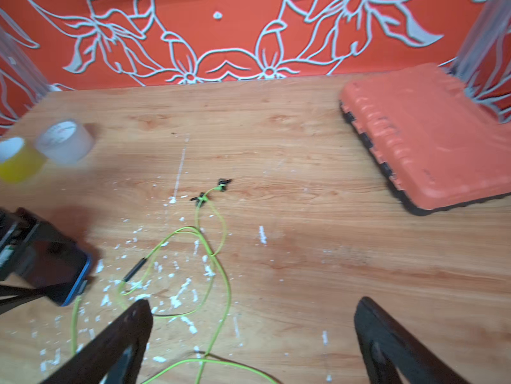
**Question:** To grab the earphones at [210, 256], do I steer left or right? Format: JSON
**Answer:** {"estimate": "left"}

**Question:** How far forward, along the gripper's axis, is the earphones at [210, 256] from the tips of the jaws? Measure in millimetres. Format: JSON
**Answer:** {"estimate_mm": 180}

